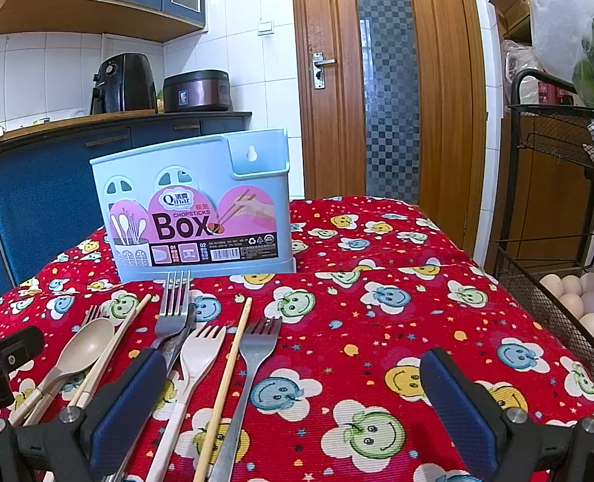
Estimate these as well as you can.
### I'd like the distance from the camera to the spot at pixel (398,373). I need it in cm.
The camera is 15.6 cm from the spot at pixel (398,373).

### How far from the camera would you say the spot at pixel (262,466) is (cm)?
10.9 cm, roughly.

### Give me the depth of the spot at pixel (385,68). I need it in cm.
About 118.8 cm from the camera.

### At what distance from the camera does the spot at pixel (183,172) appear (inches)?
Around 9.6 in.

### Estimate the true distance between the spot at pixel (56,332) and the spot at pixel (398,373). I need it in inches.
10.9 in

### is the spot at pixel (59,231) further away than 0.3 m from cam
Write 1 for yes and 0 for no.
1

